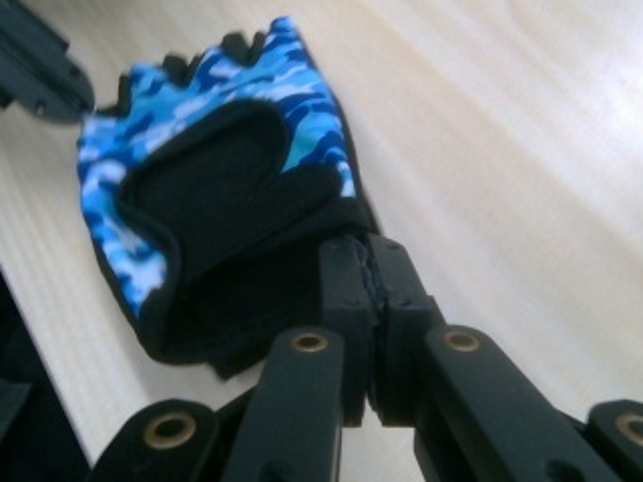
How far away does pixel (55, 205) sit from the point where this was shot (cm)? 16.6 centimetres.
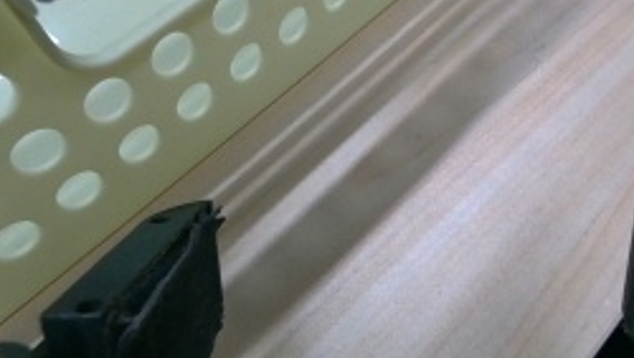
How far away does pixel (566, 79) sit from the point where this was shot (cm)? 14.3 centimetres.
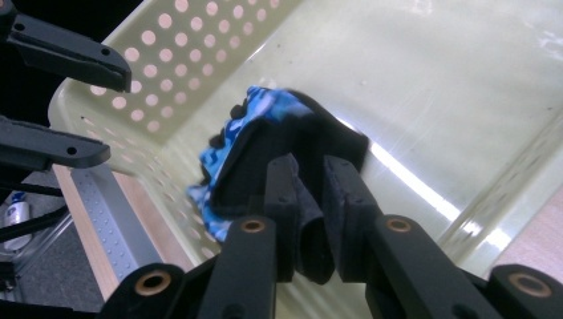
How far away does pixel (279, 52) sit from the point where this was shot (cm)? 23.2 centimetres.
